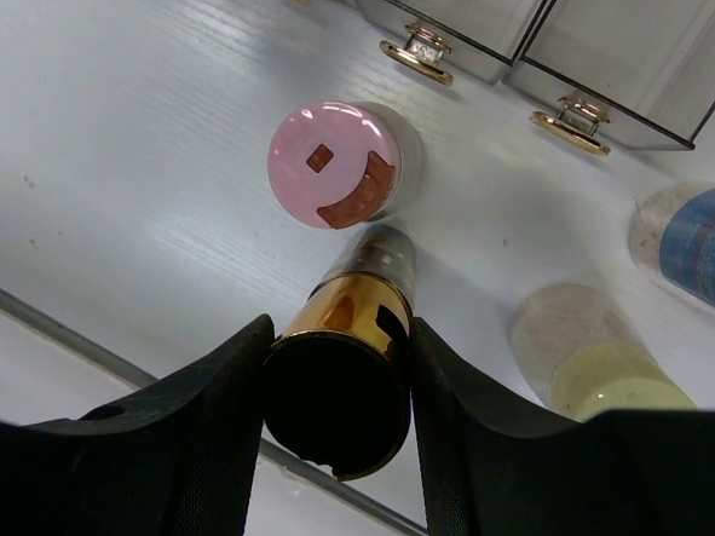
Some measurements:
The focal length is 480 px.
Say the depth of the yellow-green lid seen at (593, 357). 19 centimeters
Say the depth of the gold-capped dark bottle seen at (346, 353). 12 centimeters
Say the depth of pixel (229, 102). 28 centimeters
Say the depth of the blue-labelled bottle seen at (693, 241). 19 centimeters
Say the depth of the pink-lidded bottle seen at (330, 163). 17 centimeters
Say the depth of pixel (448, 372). 10 centimeters
